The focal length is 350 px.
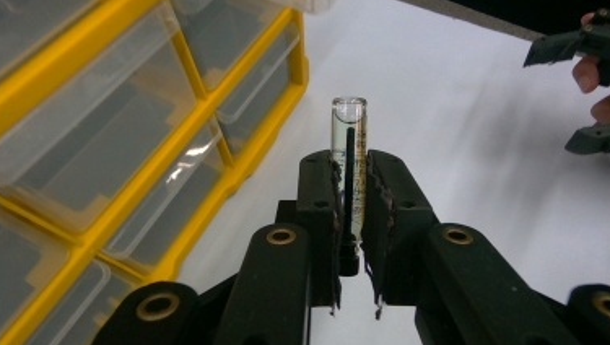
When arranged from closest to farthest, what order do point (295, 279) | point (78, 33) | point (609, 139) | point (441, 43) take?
1. point (295, 279)
2. point (78, 33)
3. point (609, 139)
4. point (441, 43)

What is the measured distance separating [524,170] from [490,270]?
0.353 metres

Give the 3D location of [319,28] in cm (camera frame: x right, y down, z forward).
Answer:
(2.0, -19.1, 46.6)

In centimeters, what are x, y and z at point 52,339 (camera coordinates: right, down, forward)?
(-14.3, 9.4, 20.4)

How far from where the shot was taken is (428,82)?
0.416 m

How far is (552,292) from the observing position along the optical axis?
298 mm

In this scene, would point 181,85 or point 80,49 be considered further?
point 181,85

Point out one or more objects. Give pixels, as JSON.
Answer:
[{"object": "clear tube", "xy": [348, 165]}]

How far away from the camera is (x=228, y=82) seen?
0.878 ft

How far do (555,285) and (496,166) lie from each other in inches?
4.80

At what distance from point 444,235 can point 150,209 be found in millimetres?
212

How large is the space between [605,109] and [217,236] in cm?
36.5

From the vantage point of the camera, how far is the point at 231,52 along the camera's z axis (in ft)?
0.863

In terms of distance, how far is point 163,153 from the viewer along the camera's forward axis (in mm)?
237

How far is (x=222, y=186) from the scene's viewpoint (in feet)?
1.082

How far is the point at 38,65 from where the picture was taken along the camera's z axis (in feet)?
0.476

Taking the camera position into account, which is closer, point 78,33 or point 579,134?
point 78,33

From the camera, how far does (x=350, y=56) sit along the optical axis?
1.443 feet
